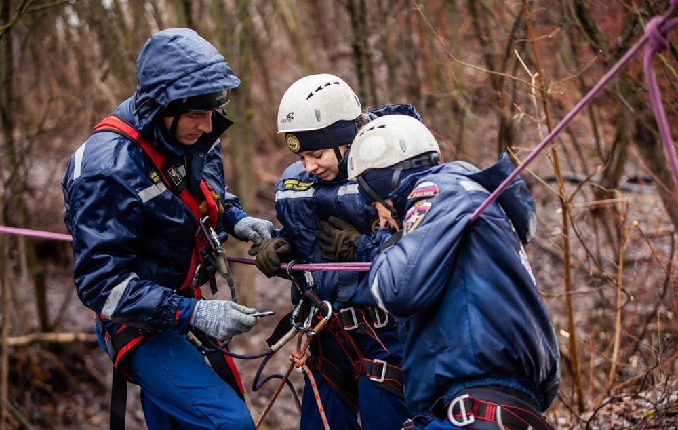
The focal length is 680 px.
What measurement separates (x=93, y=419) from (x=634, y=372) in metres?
6.10

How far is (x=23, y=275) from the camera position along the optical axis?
8.85m

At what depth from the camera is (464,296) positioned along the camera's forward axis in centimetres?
242

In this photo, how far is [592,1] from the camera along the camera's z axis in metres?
6.74

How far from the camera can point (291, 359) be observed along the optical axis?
345 cm

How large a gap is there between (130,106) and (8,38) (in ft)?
11.3

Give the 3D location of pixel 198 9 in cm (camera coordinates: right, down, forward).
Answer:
(-217, -318, 1049)

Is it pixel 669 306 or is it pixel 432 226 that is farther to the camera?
pixel 669 306

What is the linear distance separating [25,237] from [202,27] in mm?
4106

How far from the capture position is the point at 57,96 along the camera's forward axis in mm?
7527

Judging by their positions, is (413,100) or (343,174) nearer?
(343,174)

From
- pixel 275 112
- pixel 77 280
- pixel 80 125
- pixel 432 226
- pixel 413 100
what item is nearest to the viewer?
pixel 432 226

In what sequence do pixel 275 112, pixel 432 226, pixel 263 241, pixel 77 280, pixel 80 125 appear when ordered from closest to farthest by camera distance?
1. pixel 432 226
2. pixel 77 280
3. pixel 263 241
4. pixel 80 125
5. pixel 275 112

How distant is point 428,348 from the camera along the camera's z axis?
2.53 meters

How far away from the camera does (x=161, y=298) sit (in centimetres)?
316

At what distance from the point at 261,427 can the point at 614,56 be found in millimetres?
5119

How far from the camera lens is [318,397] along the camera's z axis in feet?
11.1

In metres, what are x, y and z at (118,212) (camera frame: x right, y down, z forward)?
(-1.01, -0.01, 3.10)

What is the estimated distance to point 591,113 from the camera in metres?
7.32

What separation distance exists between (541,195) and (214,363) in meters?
8.29

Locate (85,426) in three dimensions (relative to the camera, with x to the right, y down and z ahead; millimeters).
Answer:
(-3038, 2527, 8133)

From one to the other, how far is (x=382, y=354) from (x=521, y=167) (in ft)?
4.89

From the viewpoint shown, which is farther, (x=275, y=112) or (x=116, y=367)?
(x=275, y=112)
